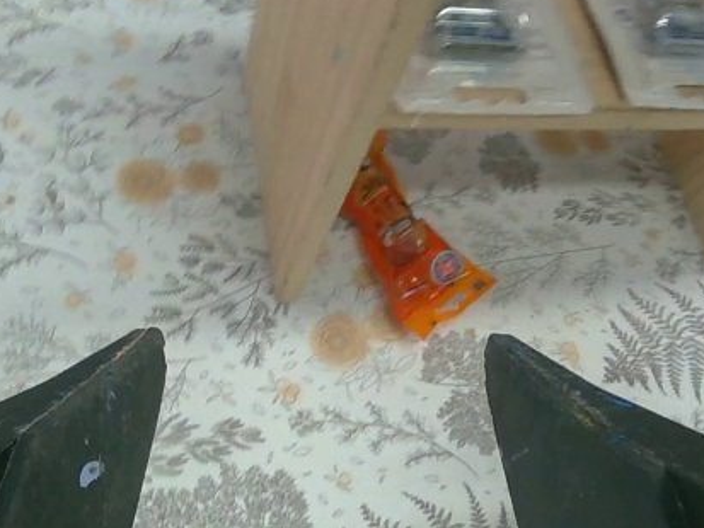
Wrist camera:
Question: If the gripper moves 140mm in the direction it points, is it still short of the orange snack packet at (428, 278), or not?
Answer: Yes

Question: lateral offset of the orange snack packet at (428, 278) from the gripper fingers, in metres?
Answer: right 0.07

